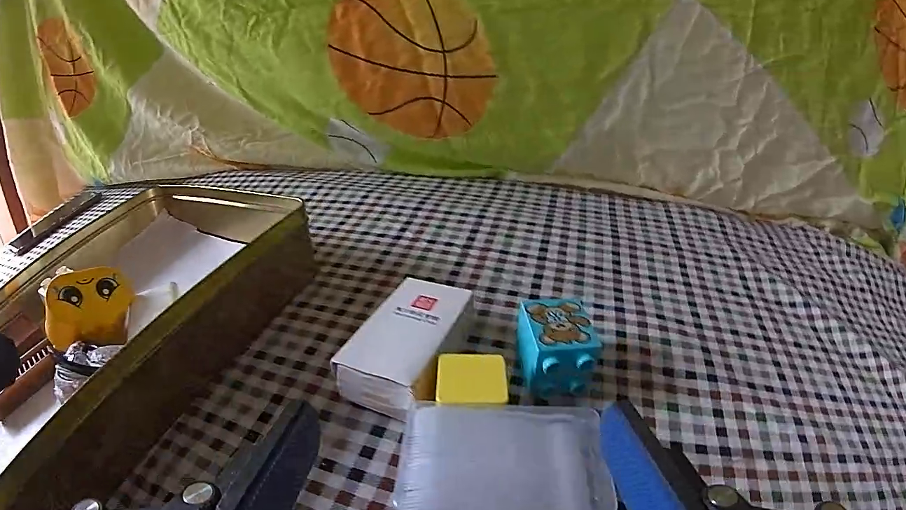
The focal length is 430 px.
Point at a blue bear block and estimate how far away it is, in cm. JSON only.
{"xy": [559, 346], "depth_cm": 18.8}
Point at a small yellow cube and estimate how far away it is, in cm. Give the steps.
Pixel: (466, 377)
Edges: (437, 379), (506, 379)
Apparent span = 506 - 437 = 69 px
Actual span ≈ 3.0 cm
Distance = focal length * actual span / apparent span = 430 * 3.0 / 69 = 18.7 cm
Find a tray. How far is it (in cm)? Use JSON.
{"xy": [120, 412], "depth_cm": 14.3}
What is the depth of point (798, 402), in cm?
18.6
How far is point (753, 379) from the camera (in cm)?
20.4
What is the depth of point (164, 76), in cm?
38.1
